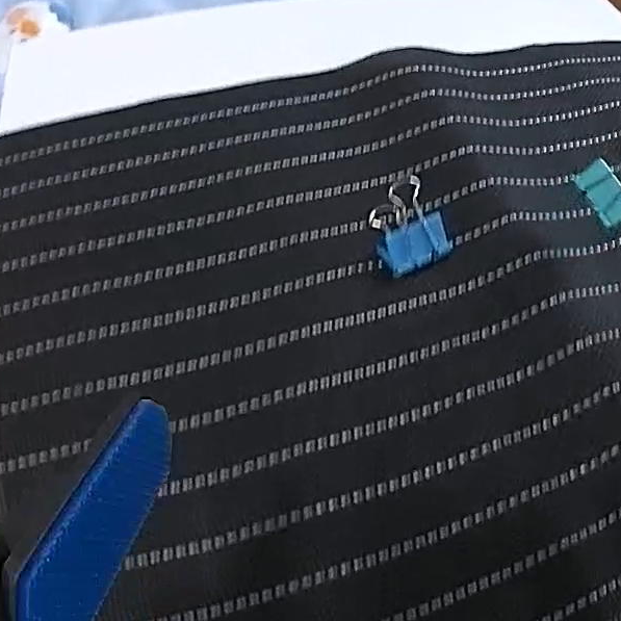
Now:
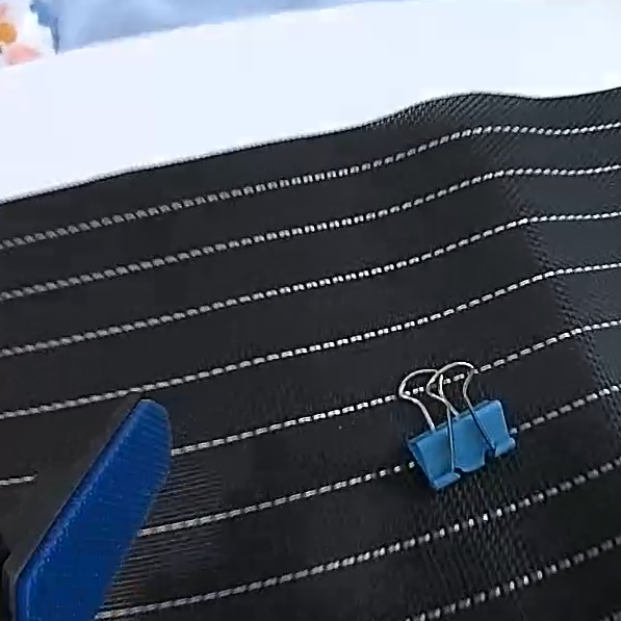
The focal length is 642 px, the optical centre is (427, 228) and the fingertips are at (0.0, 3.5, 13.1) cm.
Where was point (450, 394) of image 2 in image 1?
[405, 201]
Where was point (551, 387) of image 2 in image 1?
[478, 215]
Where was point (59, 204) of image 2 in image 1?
[104, 123]
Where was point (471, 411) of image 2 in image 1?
[420, 220]
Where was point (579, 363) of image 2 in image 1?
[500, 202]
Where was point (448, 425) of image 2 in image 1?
[405, 229]
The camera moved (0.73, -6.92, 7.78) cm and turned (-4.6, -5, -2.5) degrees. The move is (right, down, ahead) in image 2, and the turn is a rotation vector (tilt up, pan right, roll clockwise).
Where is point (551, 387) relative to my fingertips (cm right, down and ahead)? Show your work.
Match in image 1: (478, 215)
Lens distortion: small
Corrected for the turn = (478, 215) rotated by (4.6, 5, 2.5) degrees = (537, 166)
Shift in y = 166 - 387 = -221 px
Pixels from centre = 166 - 228 = -62 px
Depth = (focal length · move down - pixels from centre · move ahead) / shift = (642 · (-6.92) - (-62) · 7.78) / (-221) = (-4442.64 - (-482.36)) / (-221) = -3960.28 / (-221) = 17.9 cm
Right of the camera ≈ 3.6 cm
Down from the camera ≈ 4.6 cm
Offset = (right, down, depth) - fingertips = (3.6, 4.6, 17.9) - (0.0, 3.5, 13.1) = (3.6, 1.1, 4.8) cm
Would closing now pinch that exact spot? no
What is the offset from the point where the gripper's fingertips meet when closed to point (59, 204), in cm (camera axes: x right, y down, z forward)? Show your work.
Match in image 1: (104, 123)
Lens distortion: too large to triangulate
Depth by eye ≈ 19.3 cm
Right of the camera ≈ -12.5 cm
Down from the camera ≈ -0.8 cm
Offset = (right, down, depth) - fingertips = (-12.5, -0.8, 19.3) - (0.0, 3.5, 13.1) = (-12.5, -4.3, 6.2) cm
Would closing now pinch that exact spot? no
